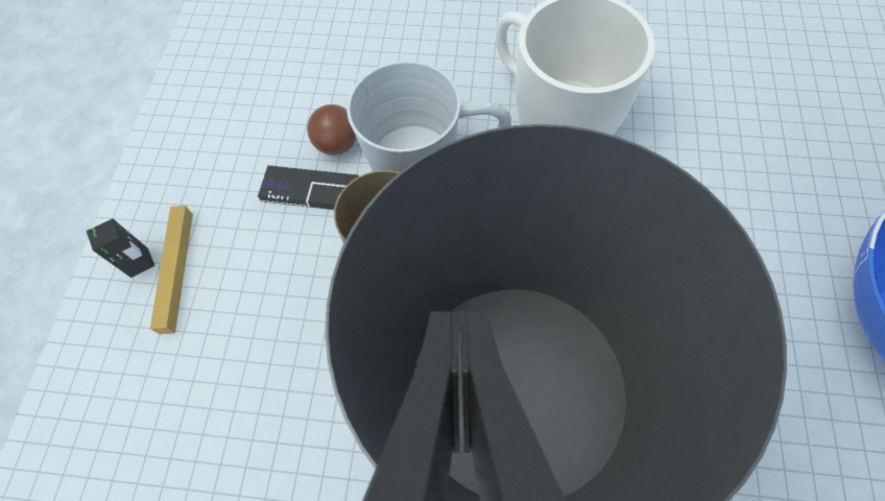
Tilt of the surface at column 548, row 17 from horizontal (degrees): 90
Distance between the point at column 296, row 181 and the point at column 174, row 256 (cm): 11
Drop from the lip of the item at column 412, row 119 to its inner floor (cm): 7
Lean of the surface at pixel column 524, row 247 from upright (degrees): 8
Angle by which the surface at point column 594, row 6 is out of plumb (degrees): 0
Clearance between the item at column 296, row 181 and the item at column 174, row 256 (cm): 6
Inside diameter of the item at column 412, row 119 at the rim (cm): 8
